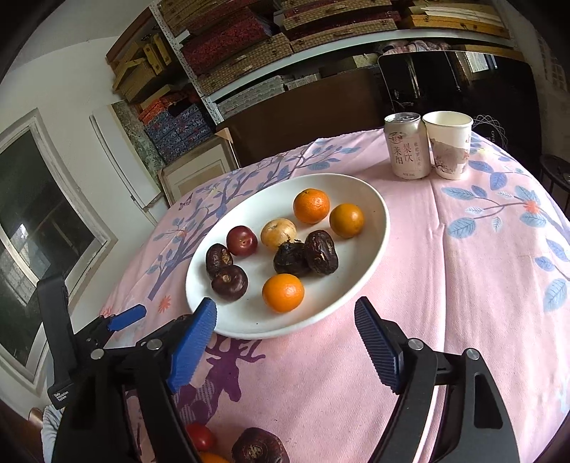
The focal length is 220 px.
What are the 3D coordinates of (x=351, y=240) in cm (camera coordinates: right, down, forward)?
(7.0, -0.2, 23.0)

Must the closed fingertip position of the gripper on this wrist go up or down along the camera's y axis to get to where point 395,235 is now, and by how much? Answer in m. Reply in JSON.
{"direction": "up", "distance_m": 0.044}

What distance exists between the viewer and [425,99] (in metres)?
0.66

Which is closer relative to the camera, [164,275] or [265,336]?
[265,336]

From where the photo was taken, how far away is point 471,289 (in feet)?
0.43

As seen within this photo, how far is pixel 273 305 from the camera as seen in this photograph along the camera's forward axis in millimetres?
184

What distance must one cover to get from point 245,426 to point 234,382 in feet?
0.15

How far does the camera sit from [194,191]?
646 mm

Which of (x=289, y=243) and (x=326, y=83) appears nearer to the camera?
(x=289, y=243)

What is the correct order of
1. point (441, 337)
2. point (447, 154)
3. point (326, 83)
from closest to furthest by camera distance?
point (441, 337), point (447, 154), point (326, 83)

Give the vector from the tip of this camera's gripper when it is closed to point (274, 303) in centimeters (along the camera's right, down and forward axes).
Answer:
(-1.1, 1.5, 5.4)

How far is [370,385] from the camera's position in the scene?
0.13 meters

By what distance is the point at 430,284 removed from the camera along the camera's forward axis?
16.0 centimetres

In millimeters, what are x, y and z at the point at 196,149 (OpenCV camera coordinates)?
(-538, -559, 1150)

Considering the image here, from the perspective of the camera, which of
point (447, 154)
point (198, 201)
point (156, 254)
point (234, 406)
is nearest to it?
point (234, 406)

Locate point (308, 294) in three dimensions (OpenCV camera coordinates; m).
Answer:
(0.021, 0.049, 0.204)

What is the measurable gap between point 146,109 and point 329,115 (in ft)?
4.16

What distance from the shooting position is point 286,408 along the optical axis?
13.7 centimetres

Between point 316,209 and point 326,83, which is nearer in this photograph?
point 316,209

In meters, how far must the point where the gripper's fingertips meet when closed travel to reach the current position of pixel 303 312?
0.07

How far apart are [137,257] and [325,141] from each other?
55.7cm

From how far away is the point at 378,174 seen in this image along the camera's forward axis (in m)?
0.31

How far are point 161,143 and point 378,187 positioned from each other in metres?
1.57

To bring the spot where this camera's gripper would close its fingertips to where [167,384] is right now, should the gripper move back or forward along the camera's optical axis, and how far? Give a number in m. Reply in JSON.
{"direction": "back", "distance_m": 0.074}

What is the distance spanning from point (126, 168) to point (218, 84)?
32.27 inches

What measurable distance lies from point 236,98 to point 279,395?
4.196ft

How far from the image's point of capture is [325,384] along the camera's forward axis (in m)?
0.14
